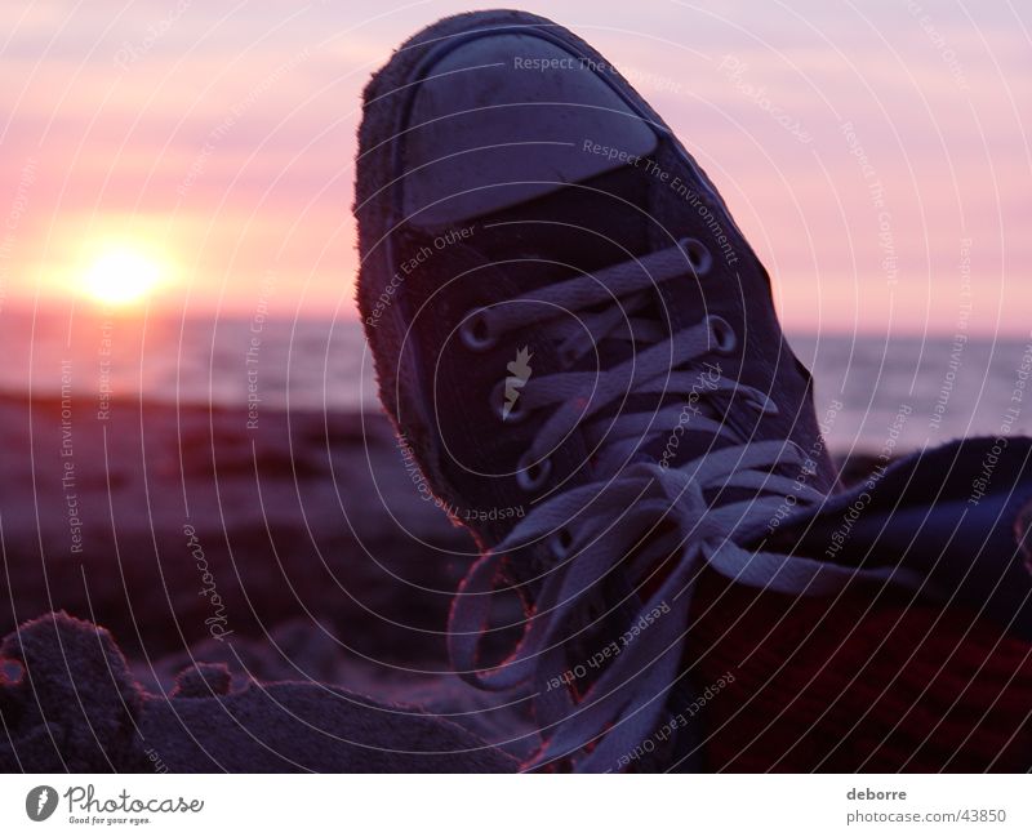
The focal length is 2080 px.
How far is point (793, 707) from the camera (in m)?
0.498
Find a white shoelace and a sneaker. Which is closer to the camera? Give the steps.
White shoelace: pixel (631, 521), depth ≈ 53.2 cm
Sneaker: pixel (577, 372), depth ≈ 59.1 cm
Compare the depths: 53.2 < 59.1
Answer: white shoelace
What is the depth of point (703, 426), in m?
0.578
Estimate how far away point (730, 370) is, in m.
0.601
